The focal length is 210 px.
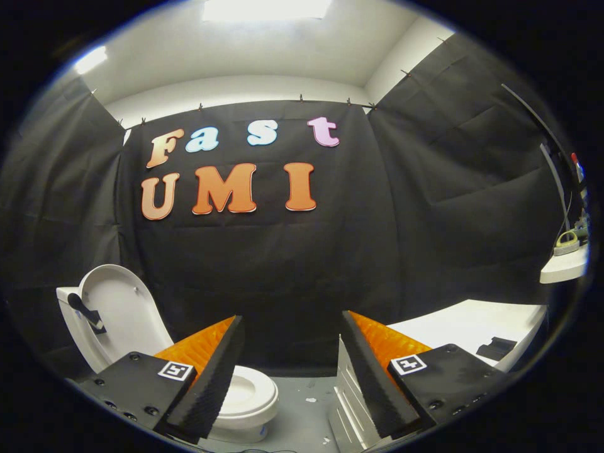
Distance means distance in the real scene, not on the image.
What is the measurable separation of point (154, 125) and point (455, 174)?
224.1 cm

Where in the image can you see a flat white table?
(467, 324)

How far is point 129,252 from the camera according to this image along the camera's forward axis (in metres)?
1.063

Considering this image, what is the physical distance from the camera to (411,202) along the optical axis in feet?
3.636

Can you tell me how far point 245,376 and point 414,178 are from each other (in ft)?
4.541

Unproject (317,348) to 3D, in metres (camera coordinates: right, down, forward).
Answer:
(0.102, 0.828, 1.017)

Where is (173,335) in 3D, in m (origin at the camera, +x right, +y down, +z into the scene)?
(-0.880, 0.858, 1.030)

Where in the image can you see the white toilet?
(250, 396)

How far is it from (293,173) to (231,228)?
1.748 ft

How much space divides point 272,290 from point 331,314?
377 millimetres

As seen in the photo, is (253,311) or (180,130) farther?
(180,130)

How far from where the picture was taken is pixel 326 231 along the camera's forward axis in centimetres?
116.8

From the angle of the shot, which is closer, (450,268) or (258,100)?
(450,268)

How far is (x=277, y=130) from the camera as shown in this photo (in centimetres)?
127.8

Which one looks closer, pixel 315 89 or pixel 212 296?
pixel 212 296

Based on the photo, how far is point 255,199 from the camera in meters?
1.177

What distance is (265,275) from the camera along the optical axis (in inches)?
43.23

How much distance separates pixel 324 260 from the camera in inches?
44.67

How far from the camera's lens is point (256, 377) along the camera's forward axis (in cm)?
50.1
